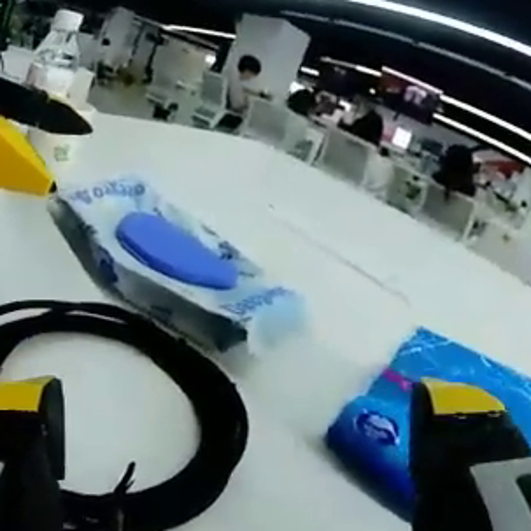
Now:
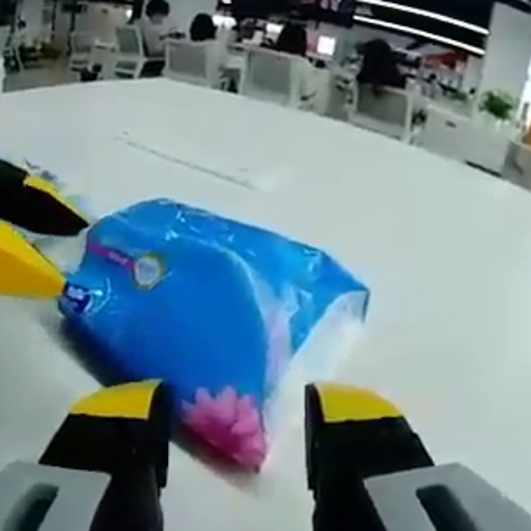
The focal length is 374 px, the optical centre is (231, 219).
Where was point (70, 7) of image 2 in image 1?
[154, 38]
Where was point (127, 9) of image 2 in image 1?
[208, 55]
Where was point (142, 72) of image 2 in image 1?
[219, 123]
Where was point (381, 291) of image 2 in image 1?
hidden
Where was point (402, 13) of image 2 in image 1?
[473, 115]
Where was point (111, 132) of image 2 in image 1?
[253, 201]
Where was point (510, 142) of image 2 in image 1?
out of view
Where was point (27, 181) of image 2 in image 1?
moved
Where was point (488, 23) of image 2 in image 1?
out of view
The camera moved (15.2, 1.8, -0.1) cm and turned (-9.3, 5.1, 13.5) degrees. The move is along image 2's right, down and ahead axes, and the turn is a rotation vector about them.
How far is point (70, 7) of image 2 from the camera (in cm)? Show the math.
In image 1: (154, 38)
Lens distortion: too large to triangulate
Depth by eye ≈ 451.6 cm
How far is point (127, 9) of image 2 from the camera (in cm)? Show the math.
In image 1: (208, 55)
Lens distortion: too large to triangulate
Depth by eye ≈ 470.2 cm
